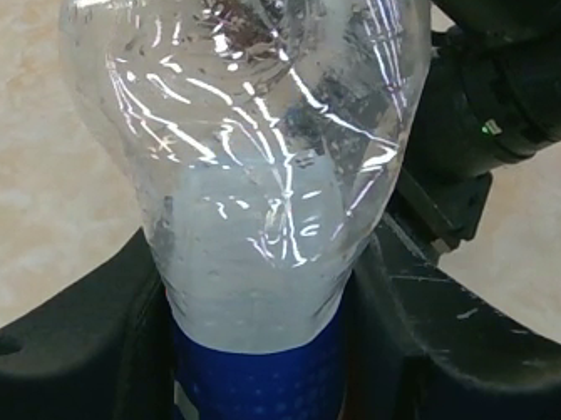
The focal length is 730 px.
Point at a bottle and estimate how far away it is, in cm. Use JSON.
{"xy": [247, 39], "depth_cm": 8.8}
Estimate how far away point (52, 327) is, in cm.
8.1
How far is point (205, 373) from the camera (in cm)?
9.7
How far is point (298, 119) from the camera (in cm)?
8.9
